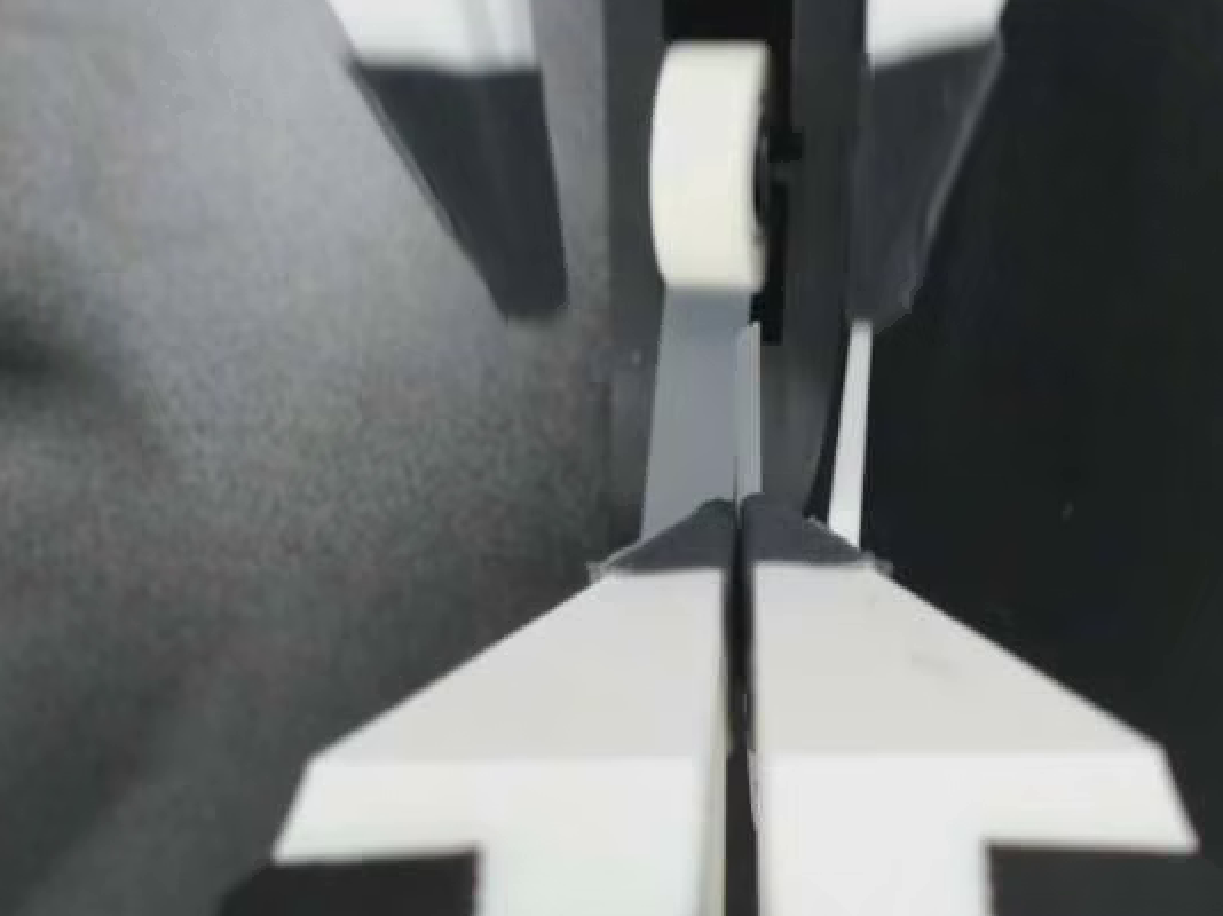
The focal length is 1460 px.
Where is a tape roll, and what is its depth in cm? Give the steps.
Location: (711, 83)
Opposite edges: (705, 286), (711, 41)
Size in the image = √((711 - 705)² + (286 - 41)²) = 245 px
Physical size ≈ 4.9 cm
Distance = focal length · physical size / size in the image = 1460 · 4.9 / 245 = 29.2 cm
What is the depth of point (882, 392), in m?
0.358
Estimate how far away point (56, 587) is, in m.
0.405
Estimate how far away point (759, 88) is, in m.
0.294
